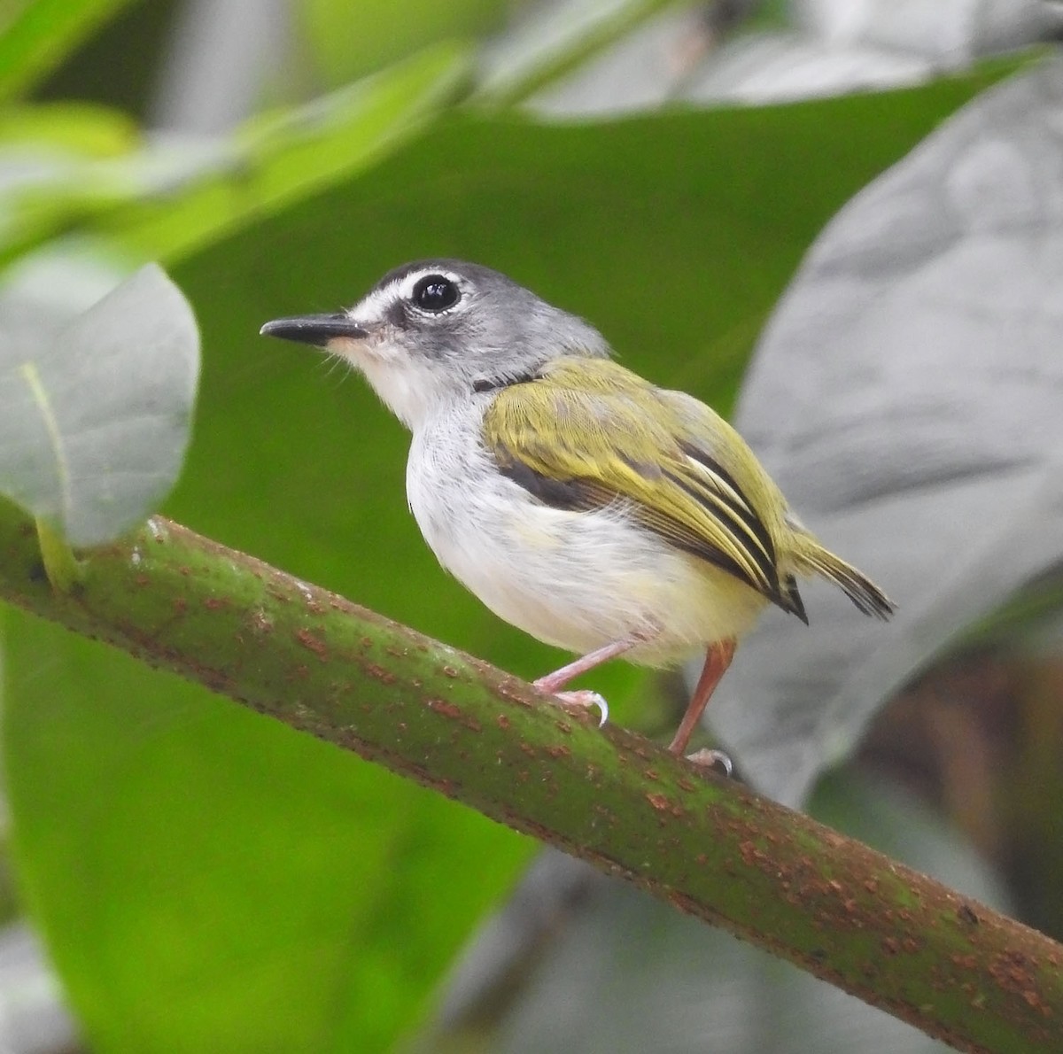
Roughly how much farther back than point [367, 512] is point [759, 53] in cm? 4.8 cm
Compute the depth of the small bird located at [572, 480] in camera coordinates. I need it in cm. 21.7 cm
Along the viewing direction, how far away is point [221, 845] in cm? 25.3 cm
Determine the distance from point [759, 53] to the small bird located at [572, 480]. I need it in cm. 9.4 cm
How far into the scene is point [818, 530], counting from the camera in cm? 21.2 cm
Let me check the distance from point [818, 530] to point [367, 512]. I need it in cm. 5.3 cm
